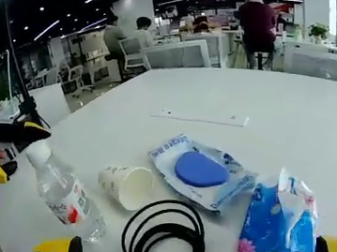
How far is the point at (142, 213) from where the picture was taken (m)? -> Approximately 0.320 metres.
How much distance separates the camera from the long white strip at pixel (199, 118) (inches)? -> Approximately 22.7 inches.
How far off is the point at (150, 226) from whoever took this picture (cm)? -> Approximately 29.1 centimetres.
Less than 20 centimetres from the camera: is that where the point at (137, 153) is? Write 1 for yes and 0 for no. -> 0
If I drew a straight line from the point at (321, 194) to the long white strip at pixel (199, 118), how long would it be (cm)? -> Approximately 39.0 centimetres.
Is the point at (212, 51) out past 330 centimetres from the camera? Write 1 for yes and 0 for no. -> 0
